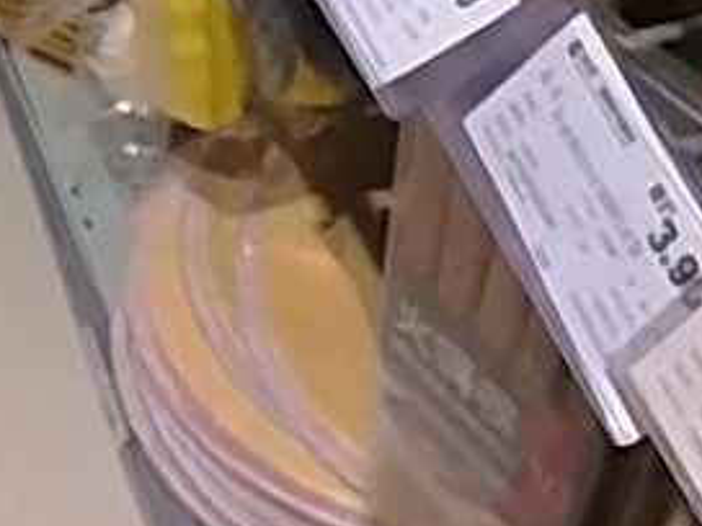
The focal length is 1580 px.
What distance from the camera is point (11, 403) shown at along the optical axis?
124.6 centimetres

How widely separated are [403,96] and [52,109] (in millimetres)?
710

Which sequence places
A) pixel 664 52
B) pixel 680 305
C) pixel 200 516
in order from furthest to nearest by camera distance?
pixel 200 516
pixel 664 52
pixel 680 305

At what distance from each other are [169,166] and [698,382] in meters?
0.719

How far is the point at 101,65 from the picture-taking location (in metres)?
0.967

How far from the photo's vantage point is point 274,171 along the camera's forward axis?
0.996 m

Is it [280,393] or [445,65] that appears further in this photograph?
[280,393]

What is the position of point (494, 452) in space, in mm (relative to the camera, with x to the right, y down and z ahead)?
(53, 70, 582)

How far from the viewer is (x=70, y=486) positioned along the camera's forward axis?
1.242 meters

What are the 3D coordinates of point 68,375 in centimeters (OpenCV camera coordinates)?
(-22.4, 8.9, 124.2)

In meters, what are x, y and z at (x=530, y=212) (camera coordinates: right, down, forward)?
(0.040, -0.011, 0.349)

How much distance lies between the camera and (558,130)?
1.156ft

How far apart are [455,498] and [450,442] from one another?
1.12 inches

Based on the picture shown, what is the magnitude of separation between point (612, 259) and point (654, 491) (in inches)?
8.77

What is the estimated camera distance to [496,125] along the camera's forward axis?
0.362 metres

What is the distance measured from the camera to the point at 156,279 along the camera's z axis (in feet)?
3.120

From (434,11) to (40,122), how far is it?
2.292 feet

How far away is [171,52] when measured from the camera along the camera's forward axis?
869 mm

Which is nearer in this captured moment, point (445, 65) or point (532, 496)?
point (445, 65)

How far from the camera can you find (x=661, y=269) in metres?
0.327

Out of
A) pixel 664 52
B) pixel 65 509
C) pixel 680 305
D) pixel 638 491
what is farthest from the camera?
pixel 65 509

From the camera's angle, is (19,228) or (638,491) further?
(19,228)

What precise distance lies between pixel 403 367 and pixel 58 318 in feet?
2.267
